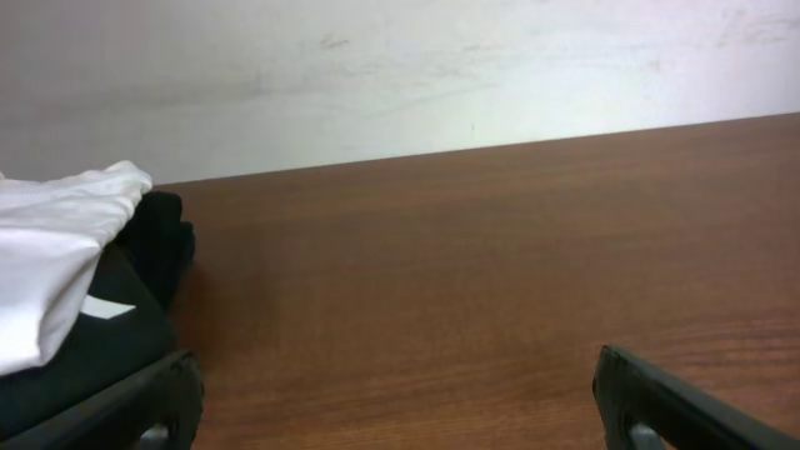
The distance between the lens and the black garment at (154, 239) is 13.7 in.
Horizontally, the white garment at (65, 216) is offset from the gripper to the left.
The black garment at (154, 239) lies to the gripper's left.
